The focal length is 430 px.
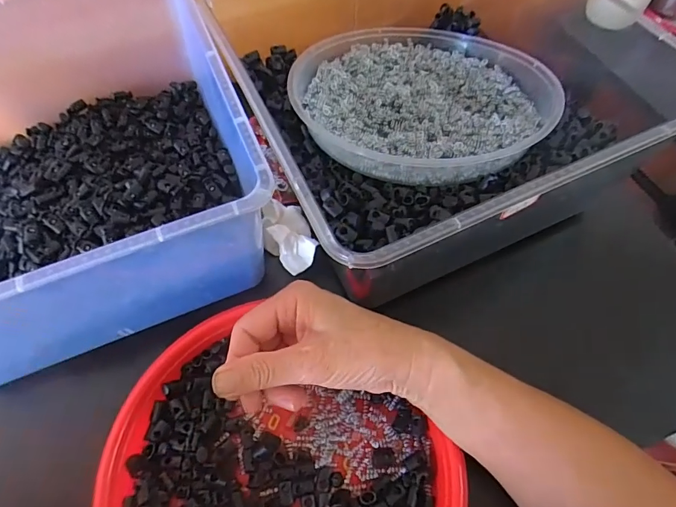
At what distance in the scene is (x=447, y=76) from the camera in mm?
427

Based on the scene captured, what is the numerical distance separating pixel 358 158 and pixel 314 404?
196mm

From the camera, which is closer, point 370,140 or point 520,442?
point 520,442

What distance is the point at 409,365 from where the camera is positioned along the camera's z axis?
0.841 feet

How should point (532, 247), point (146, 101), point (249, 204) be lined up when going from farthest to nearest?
point (146, 101)
point (532, 247)
point (249, 204)

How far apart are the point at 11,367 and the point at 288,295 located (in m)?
0.228

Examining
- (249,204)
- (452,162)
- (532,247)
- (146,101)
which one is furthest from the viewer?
(146,101)

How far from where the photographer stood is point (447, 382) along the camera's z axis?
10.19 inches

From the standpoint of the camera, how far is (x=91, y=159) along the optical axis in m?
0.390

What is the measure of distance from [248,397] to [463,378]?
132 millimetres

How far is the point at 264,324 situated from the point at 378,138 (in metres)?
0.183

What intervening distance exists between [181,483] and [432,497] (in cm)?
17.5

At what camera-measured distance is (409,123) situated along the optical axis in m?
0.388

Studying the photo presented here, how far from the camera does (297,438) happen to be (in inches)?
12.28

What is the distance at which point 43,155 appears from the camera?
1.391ft

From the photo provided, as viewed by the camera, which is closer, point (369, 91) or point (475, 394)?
point (475, 394)

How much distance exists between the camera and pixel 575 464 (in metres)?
0.267

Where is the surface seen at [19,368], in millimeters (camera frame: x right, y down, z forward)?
(-244, 89, 327)

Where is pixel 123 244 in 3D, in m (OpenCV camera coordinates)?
(-0.122, -0.005, 0.243)

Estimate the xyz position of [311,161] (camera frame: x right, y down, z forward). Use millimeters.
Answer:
(-23, -79, 369)

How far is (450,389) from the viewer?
0.261 m

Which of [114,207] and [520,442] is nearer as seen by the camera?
[520,442]

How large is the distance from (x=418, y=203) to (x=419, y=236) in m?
0.077
